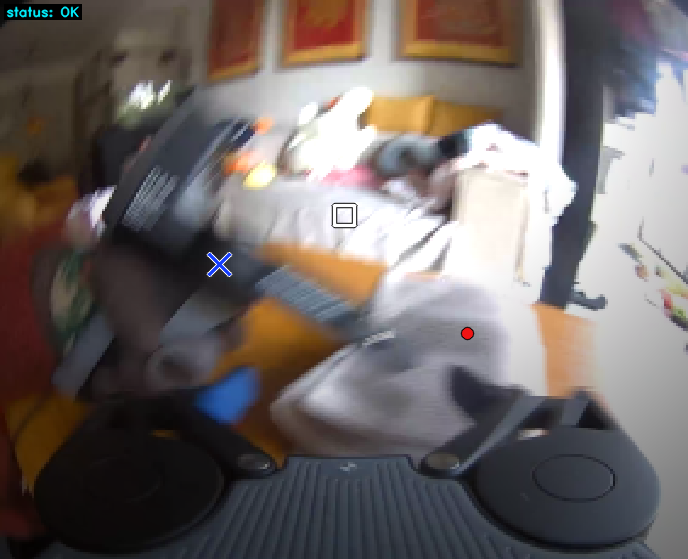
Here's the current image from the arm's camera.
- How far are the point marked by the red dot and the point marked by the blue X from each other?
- 0.179 m
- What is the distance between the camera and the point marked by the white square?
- 1.154 m
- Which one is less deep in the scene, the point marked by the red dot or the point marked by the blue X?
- the point marked by the blue X
